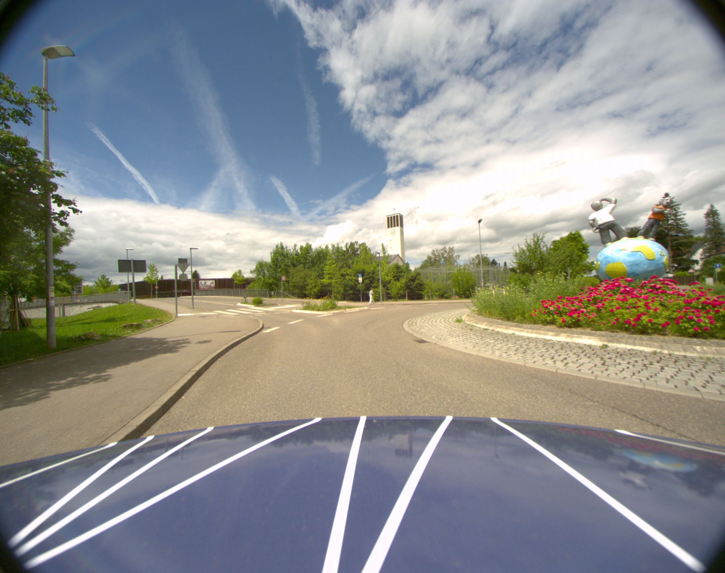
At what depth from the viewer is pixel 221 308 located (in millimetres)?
23472

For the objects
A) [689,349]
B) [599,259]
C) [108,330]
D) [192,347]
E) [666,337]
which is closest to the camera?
[689,349]

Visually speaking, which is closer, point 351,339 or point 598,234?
point 351,339

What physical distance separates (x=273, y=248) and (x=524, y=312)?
39.3m

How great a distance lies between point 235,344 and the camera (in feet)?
25.7

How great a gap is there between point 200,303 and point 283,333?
23010 millimetres

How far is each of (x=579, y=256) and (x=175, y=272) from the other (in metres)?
41.4

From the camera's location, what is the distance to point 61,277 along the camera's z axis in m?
13.1

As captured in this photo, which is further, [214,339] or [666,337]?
[214,339]

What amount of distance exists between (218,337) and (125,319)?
37.1 ft

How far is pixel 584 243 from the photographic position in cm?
3634

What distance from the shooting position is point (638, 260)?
8.63m

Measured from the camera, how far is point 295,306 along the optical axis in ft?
81.1

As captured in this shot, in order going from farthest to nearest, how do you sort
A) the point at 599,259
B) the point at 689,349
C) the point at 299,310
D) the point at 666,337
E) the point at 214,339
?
1. the point at 299,310
2. the point at 599,259
3. the point at 214,339
4. the point at 666,337
5. the point at 689,349

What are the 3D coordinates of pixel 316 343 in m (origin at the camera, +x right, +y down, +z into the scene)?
(-1.52, 1.73, 8.18)

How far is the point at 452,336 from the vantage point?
27.2ft

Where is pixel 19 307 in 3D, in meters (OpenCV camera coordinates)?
(-16.88, 0.87, 12.47)

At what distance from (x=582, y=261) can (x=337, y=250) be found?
109ft

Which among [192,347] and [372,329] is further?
[372,329]

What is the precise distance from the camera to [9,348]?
7.44m

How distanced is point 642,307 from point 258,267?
41.9 m

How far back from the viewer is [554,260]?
27.3 metres

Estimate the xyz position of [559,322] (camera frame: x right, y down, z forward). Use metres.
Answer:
(5.40, 0.92, 7.04)
